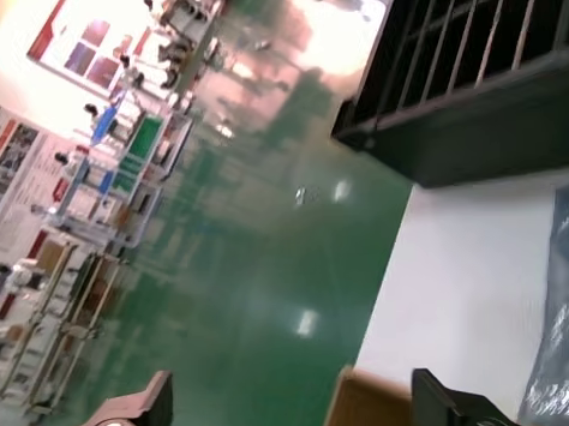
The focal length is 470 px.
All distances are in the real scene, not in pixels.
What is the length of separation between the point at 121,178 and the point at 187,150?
996mm

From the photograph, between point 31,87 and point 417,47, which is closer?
point 417,47

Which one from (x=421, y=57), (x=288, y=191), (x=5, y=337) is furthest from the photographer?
(x=5, y=337)

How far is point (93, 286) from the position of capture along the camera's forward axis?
20.399 ft

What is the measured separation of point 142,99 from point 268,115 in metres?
3.059

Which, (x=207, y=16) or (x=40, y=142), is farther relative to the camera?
(x=40, y=142)

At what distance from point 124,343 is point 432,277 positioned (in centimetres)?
510.5

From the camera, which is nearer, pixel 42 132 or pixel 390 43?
pixel 390 43

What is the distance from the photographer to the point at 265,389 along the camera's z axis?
2.525 meters

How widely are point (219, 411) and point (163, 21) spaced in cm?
355.2

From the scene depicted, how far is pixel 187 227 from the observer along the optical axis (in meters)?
5.101

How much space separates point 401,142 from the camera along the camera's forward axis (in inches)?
21.08

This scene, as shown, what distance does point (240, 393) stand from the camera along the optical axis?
2722 millimetres

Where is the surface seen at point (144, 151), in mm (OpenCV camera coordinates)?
(-1878, -825, 6284)

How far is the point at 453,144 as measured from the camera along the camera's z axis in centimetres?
50.7

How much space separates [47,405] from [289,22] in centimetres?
564.5

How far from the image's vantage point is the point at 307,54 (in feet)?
13.277

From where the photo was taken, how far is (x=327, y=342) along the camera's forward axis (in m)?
2.257

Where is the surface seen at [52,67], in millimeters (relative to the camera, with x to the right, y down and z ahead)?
(-3444, -2155, 6839)

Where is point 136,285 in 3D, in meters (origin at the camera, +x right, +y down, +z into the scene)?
(-1.841, 0.892, 5.841)

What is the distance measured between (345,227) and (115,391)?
10.829ft

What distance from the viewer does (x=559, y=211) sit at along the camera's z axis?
46.5 centimetres

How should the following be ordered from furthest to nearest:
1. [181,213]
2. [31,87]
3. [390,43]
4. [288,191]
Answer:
1. [31,87]
2. [181,213]
3. [288,191]
4. [390,43]
